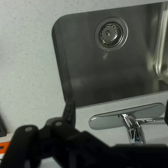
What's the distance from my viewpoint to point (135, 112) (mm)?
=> 546 mm.
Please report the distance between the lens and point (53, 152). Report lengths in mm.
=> Roughly 117 mm from the viewpoint.
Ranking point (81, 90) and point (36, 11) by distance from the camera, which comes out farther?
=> That's point (81, 90).
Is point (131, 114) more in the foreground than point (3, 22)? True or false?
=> False
